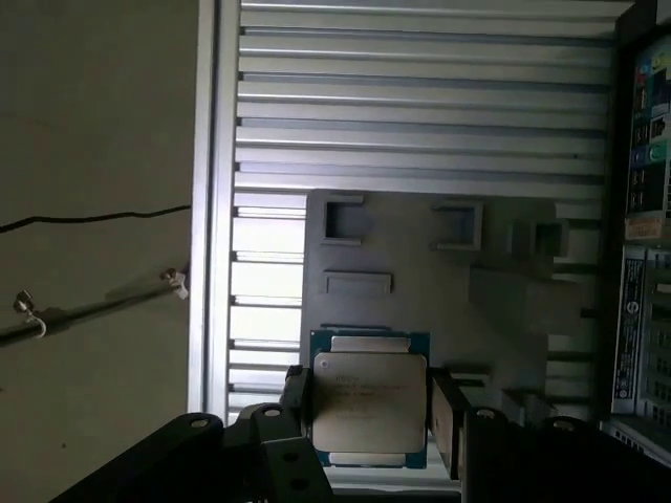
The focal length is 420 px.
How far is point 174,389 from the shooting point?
120.7 cm

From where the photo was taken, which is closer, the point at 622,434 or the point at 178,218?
the point at 622,434

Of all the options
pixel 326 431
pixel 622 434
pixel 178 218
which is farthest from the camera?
pixel 178 218

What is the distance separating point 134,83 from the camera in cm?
117.5

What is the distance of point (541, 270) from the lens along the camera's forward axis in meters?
0.359

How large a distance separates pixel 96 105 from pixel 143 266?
0.482 m

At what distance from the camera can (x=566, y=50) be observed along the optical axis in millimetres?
356

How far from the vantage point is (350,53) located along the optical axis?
1.181 ft

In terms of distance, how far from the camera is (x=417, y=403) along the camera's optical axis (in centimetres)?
15.4

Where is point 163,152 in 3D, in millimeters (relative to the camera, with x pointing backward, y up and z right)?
(-1180, 298, -497)

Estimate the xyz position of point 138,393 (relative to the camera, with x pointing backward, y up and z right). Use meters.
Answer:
(-1.211, -0.404, -0.582)

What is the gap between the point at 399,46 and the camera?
14.14 inches

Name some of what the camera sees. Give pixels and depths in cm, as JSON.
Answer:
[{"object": "tray", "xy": [419, 262], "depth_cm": 35.9}, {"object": "case", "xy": [640, 209], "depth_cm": 32.6}, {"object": "cpu", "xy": [370, 389], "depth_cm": 15.5}, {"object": "bench slats", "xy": [419, 105], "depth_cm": 36.0}]

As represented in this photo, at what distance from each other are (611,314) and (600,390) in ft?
0.217

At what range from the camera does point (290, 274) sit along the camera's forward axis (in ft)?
1.206

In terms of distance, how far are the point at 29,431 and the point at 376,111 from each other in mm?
1442

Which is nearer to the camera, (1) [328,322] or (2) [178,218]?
(1) [328,322]

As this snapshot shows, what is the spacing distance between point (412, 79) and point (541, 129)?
0.121 meters
